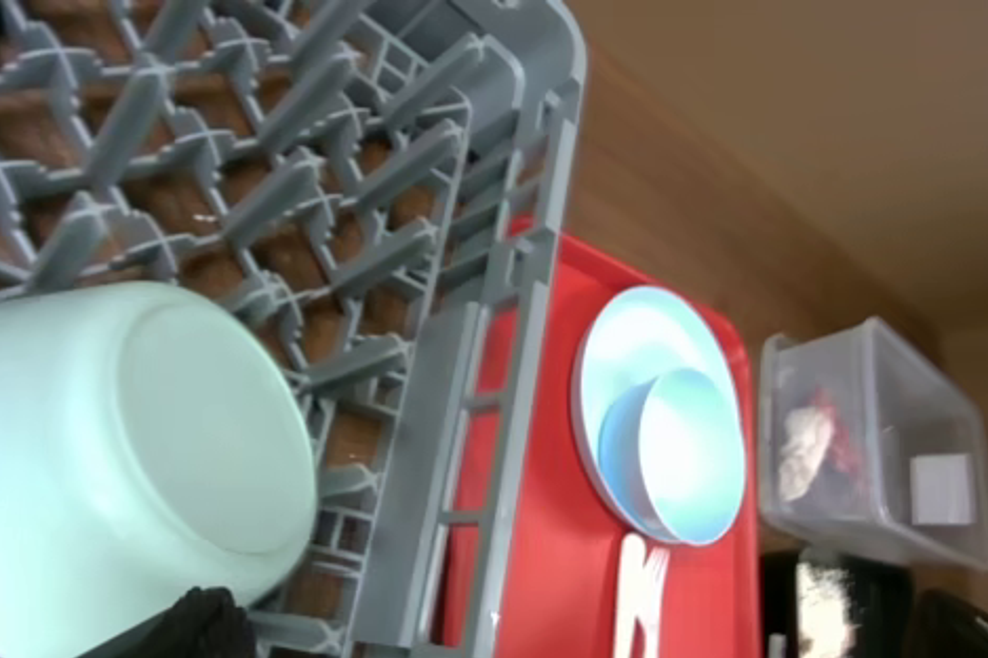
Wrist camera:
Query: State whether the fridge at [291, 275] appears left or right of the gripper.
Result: I can't spot any fridge.
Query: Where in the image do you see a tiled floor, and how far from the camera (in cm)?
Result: I don't see a tiled floor.
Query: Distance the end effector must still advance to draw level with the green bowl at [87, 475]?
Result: Approx. 6.1 cm.
